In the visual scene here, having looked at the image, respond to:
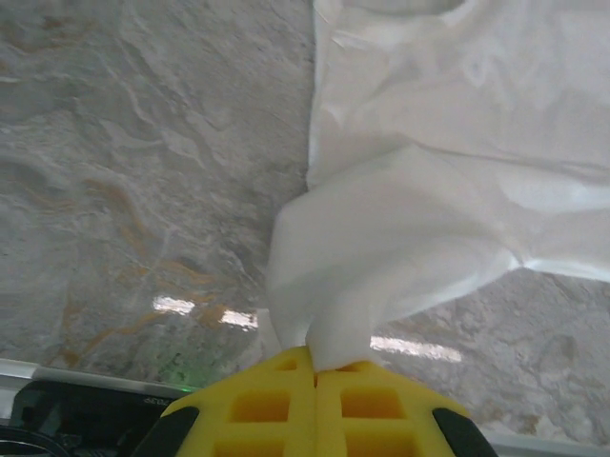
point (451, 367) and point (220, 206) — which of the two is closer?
point (220, 206)

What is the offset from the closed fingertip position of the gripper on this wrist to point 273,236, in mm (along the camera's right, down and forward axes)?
(-25, -30, 146)

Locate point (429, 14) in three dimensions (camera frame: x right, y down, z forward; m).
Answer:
(0.079, -0.141, 0.243)

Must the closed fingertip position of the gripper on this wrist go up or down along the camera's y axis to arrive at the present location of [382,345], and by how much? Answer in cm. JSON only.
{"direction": "down", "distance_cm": 4.9}

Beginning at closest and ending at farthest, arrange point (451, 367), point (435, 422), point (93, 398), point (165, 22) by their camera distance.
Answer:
point (435, 422) < point (165, 22) < point (93, 398) < point (451, 367)

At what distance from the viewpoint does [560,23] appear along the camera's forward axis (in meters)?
0.26

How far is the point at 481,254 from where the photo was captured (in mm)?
259

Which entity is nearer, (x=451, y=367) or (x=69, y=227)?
(x=69, y=227)

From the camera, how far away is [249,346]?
256 millimetres

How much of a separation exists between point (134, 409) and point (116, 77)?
0.700 ft

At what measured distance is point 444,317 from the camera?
10.76 inches

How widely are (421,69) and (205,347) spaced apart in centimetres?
23.6

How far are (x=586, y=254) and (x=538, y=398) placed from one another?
12.0 cm

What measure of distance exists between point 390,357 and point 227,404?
22.7 centimetres

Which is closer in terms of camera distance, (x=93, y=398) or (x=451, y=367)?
(x=93, y=398)

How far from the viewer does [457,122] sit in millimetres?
255

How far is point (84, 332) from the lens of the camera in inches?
9.43

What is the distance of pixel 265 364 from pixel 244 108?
19.0 cm

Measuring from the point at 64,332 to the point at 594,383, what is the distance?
0.40 m

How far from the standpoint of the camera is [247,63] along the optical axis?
232 millimetres

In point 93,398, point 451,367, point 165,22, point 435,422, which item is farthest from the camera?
point 451,367

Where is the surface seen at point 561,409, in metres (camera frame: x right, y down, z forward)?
(0.203, 0.146, 0.298)

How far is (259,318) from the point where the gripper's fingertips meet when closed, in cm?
16.7

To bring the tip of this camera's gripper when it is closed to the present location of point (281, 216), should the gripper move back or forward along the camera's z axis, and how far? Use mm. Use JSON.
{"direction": "forward", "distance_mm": 147}

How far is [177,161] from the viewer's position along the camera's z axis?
0.23 metres

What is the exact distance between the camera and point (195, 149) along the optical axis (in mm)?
234

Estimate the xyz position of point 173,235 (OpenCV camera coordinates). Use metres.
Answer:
(-0.087, 0.004, 0.239)
